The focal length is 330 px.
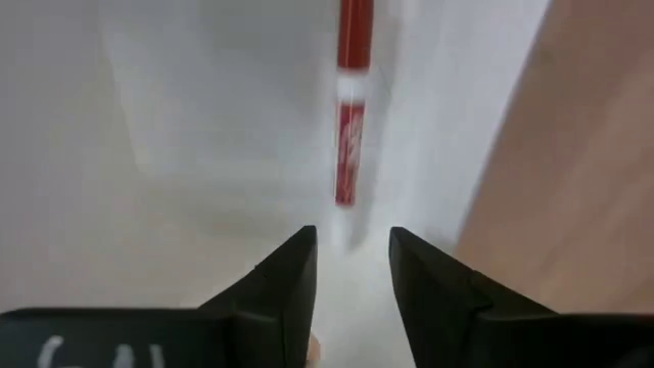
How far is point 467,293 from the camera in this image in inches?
2.53

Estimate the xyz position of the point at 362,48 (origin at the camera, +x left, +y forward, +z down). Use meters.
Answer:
(-0.012, 0.121, -0.051)

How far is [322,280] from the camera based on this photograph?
7.39 inches

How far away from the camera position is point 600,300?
18.0 centimetres

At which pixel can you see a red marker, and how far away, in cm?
[349, 102], 13.4 cm

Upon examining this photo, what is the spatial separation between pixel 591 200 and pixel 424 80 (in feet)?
0.321

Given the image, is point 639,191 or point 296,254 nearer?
point 296,254

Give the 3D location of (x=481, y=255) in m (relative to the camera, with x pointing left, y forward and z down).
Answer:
(-0.079, 0.170, 0.035)

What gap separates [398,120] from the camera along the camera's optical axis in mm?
136

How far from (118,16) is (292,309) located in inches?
4.92

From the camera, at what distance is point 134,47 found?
4.93 inches

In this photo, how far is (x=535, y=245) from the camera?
164 millimetres

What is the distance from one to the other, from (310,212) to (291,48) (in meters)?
0.076

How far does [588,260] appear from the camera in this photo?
16.7 cm

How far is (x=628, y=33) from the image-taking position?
11.4 cm

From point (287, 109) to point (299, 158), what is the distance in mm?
23

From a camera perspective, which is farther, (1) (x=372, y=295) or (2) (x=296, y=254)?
(1) (x=372, y=295)

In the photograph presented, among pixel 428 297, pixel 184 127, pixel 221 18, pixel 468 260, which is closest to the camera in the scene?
pixel 428 297
